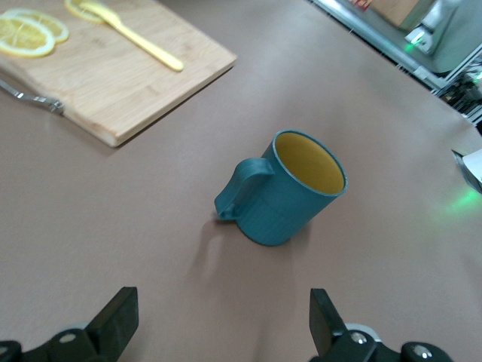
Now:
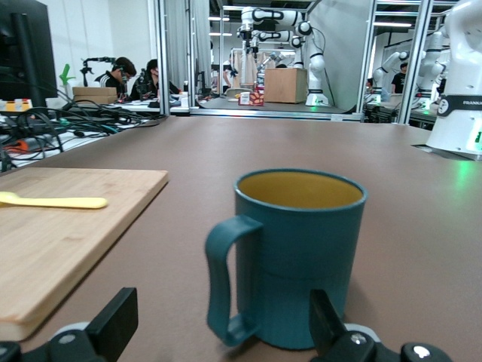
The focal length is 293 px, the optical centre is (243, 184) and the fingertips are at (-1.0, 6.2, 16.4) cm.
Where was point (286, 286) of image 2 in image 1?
[267, 209]
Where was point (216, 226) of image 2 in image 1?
[248, 158]
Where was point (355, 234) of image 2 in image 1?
[320, 208]
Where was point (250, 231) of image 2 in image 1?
[265, 173]
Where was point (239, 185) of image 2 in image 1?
[278, 137]
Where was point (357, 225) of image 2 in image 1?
[324, 205]
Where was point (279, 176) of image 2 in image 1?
[307, 142]
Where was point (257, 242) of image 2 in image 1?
[265, 179]
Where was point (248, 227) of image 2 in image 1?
[265, 171]
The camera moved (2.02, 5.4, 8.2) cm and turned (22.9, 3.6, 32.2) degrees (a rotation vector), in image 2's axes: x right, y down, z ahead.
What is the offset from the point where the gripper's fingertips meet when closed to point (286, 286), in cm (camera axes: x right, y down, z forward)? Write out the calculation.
In image 1: (267, 209)
Lens distortion: small
Corrected for the turn = (267, 209) rotated by (-22.9, -3.6, -32.2) degrees = (296, 317)
Parallax in y = 317 − 286 = 31 px
Pixels from centre = 317 − 184 = 133 px
Depth = (focal length × move down − pixels from centre × move ahead) ÷ parallax = (293 × 5.4 − 133 × 8.2) ÷ 31 = (1582.2 − 1090.6) ÷ 31 = 491.6 ÷ 31 = 15.9 cm
Right of the camera = (x − centre x) × depth ÷ focal length = (286 − 243) × 15.9 ÷ 293 = 2.3 cm
Down from the camera = (y − centre y) × depth ÷ focal length = (286 − 184) × 15.9 ÷ 293 = 5.5 cm
Offset = (right, down, depth) − fingertips = (2.3, 5.5, 15.9) − (-1.0, 6.2, 16.4) = (3.3, -0.7, -0.5) cm
Between the fingers? maybe
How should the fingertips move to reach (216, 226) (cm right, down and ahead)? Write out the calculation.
In image 1: (248, 158)
Lens distortion: small
Corrected for the turn = (248, 158) rotated by (-22.9, -3.6, -32.2) degrees = (248, 279)
Parallax in y = 279 − 226 = 53 px
Pixels from centre = 279 − 184 = 95 px
Depth = (focal length × move down − pixels from centre × move ahead) ÷ parallax = (293 × 5.4 − 95 × 8.2) ÷ 53 = (1582.2 − 779) ÷ 53 = 803.2 ÷ 53 = 15.2 cm
Right of the camera = (x − centre x) × depth ÷ focal length = (216 − 243) × 15.2 ÷ 293 = -1.4 cm
Down from the camera = (y − centre y) × depth ÷ focal length = (226 − 184) × 15.2 ÷ 293 = 2.2 cm
Offset = (right, down, depth) − fingertips = (-1.4, 2.2, 15.2) − (-1.0, 6.2, 16.4) = (-0.4, -4.0, -1.2) cm
Between the fingers? no
